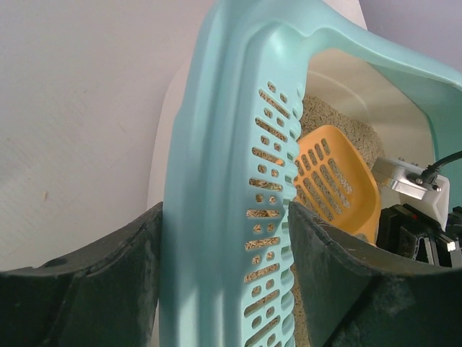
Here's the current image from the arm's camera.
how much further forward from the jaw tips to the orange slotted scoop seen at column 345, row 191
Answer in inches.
3.1 inches.
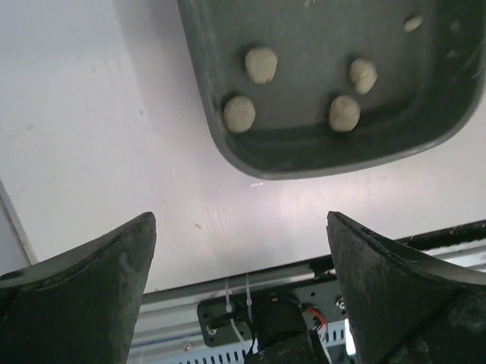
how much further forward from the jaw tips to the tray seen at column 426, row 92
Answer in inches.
7.6 inches.
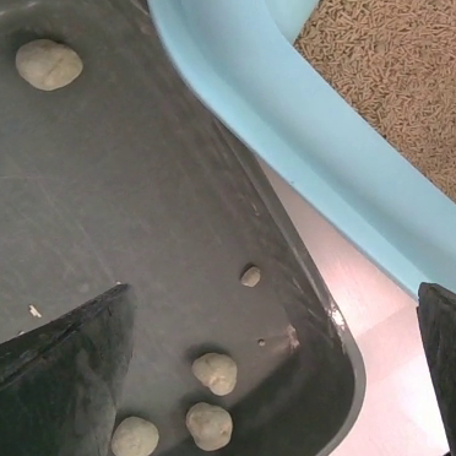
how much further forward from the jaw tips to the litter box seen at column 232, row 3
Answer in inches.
4.4 inches.
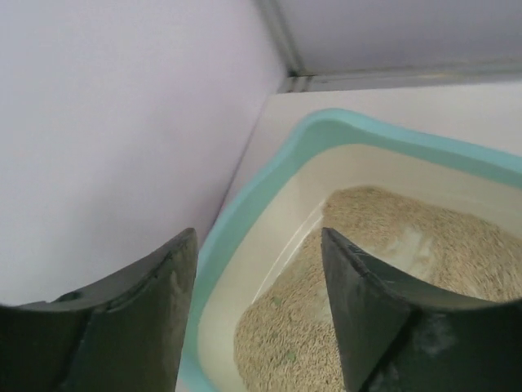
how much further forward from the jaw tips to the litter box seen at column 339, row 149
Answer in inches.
7.9 inches.
